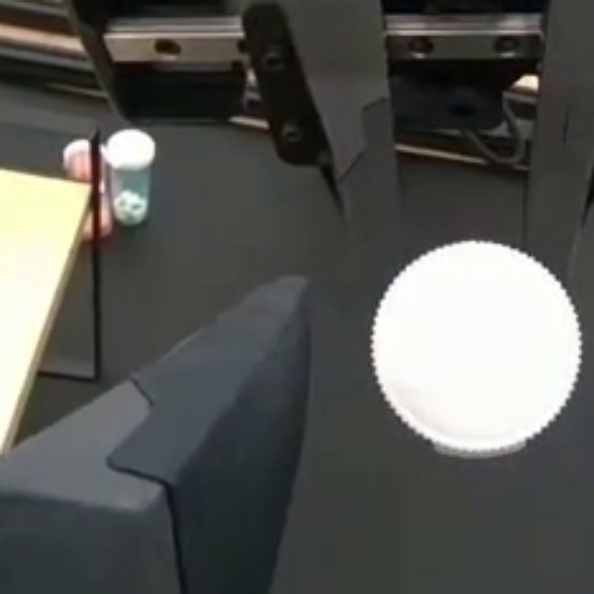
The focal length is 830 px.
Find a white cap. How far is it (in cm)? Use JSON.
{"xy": [475, 328], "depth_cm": 10.1}
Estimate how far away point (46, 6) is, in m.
0.618
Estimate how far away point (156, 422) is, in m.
0.067
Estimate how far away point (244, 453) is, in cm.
7.5
